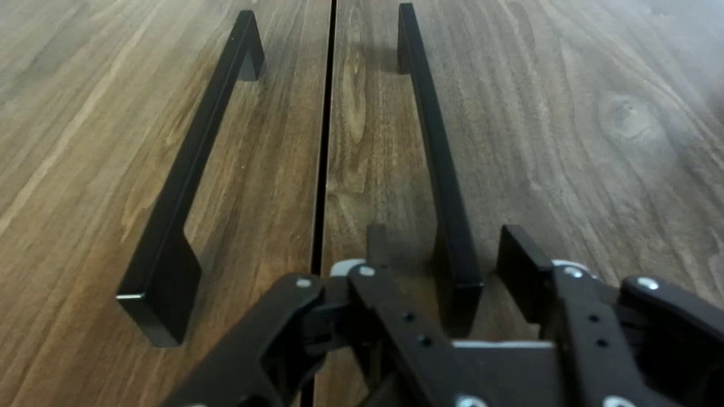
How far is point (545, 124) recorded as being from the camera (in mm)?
245

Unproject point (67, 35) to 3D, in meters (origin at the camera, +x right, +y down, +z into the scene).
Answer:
(-0.255, -0.146, 0.357)

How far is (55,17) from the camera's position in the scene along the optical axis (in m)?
0.385

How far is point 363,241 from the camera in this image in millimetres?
191

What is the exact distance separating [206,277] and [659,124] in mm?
260

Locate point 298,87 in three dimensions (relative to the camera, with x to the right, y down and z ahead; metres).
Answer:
(-0.046, -0.083, 0.290)

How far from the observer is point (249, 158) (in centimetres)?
23.7

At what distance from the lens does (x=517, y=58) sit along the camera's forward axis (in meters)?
0.302

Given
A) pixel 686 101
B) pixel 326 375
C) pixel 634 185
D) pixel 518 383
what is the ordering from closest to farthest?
pixel 518 383, pixel 326 375, pixel 634 185, pixel 686 101

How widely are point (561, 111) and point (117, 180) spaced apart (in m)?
0.260

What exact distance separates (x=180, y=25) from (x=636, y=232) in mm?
377

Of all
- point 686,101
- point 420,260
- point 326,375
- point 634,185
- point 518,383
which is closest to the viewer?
point 518,383

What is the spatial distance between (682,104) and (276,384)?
286mm

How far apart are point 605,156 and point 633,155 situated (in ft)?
0.049

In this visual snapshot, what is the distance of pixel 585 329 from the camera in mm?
92

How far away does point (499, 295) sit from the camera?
0.551 ft

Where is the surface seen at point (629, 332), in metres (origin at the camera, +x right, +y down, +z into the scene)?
(0.074, 0.035, 0.115)

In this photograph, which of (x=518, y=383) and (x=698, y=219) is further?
(x=698, y=219)

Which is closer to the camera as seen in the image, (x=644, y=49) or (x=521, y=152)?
(x=521, y=152)

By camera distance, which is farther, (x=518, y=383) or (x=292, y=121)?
(x=292, y=121)

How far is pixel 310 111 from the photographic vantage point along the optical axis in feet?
0.881

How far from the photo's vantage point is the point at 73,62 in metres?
0.323

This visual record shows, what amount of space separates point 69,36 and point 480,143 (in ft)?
1.176
